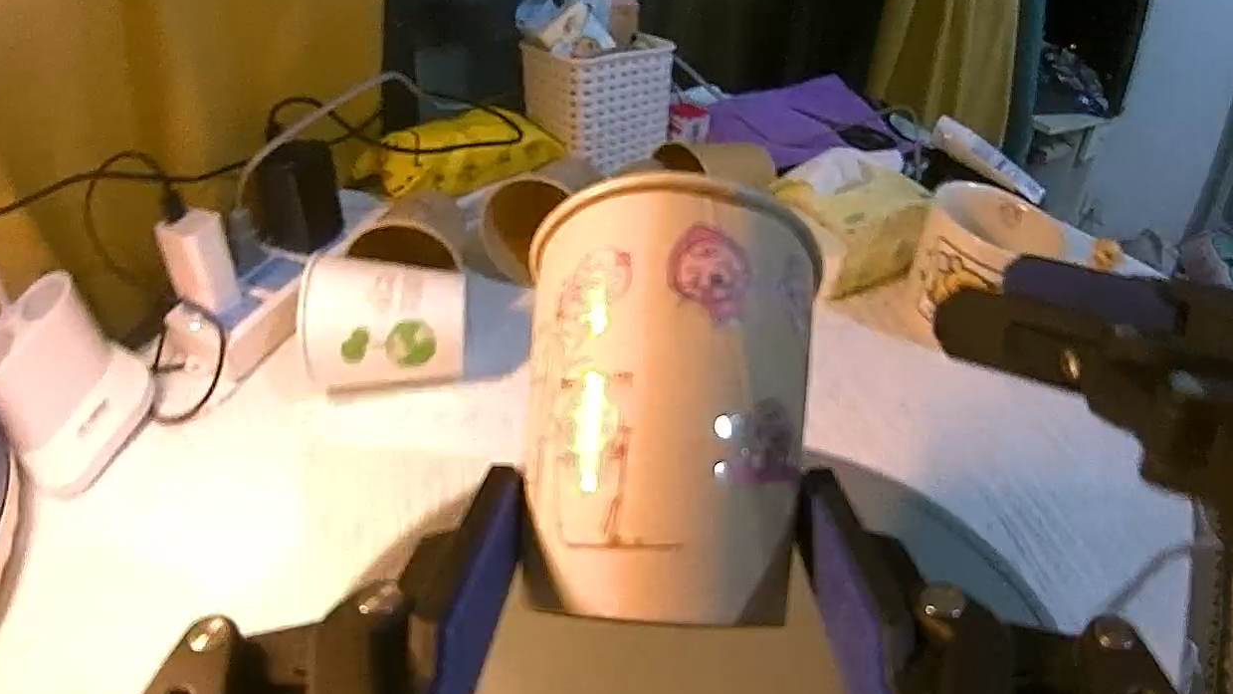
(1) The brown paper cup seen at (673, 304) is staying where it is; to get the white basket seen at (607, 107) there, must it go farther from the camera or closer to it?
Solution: closer
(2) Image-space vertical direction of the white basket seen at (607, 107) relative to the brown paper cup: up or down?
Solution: up
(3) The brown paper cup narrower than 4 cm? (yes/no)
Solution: No
